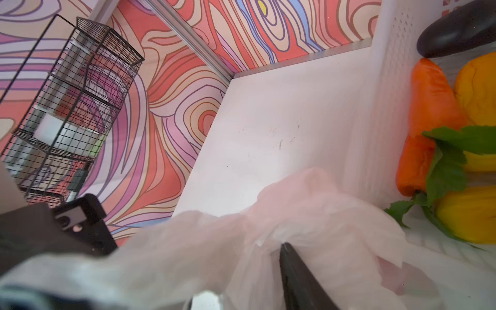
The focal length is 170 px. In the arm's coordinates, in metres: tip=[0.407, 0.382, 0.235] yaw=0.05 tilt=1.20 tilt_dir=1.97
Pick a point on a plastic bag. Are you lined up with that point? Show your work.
Plastic bag: at (190, 255)
Spot straight below the gripper: (344, 268)
Error right in the image: about 0.000 m
Error up in the image: about -0.003 m
Image right, in the arm's axes = (cos(yaw), sin(yaw)) = (cos(0.05), sin(0.05)) = (0.999, 0.050)
Image up, in the arm's axes = (-sin(yaw), cos(yaw)) = (-0.050, 0.999)
Move = error right * image right + error up * image up = 0.000 * (0.999, 0.050) + (-0.003) * (-0.050, 0.999) = (0.000, -0.003) m
Goal = tip + move = (0.407, 0.382) + (0.000, -0.003) = (0.407, 0.379) m
Distance to move = sqrt(0.000^2 + (-0.003)^2) = 0.003 m
Lined up (within 0.02 m)? 0.003 < 0.02, so yes
